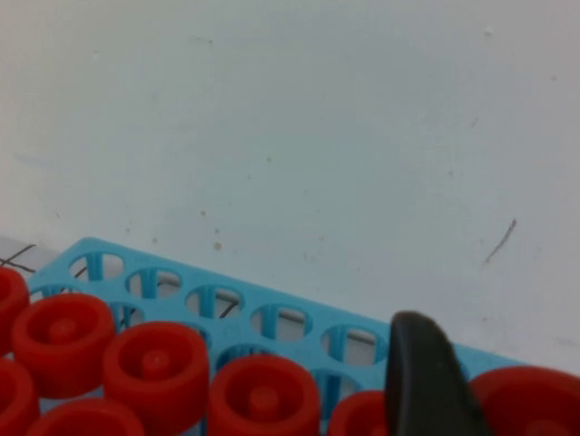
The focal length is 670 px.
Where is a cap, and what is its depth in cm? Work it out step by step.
Position in the image: (155, 363)
Edges: (104, 379), (208, 379)
Apparent size = 208 - 104 = 104 px
Actual size ≈ 2.6 cm
Depth = focal length × actual size / apparent size = 670 × 2.6 / 104 = 16.8 cm
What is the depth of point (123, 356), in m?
0.180
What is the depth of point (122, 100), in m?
0.331
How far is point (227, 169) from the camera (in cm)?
32.2
